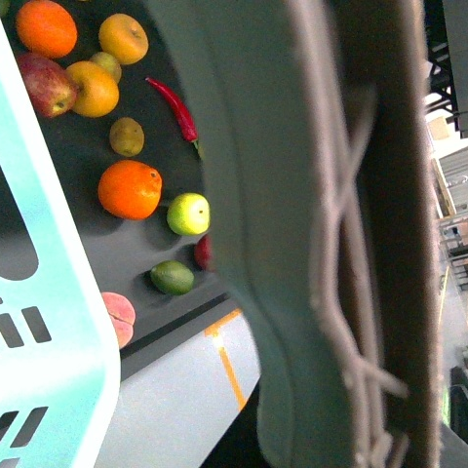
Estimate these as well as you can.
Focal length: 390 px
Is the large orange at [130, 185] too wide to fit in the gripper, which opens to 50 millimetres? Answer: Yes
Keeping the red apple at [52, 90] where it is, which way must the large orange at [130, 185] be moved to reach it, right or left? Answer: Left
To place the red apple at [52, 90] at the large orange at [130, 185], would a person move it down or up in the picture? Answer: Down
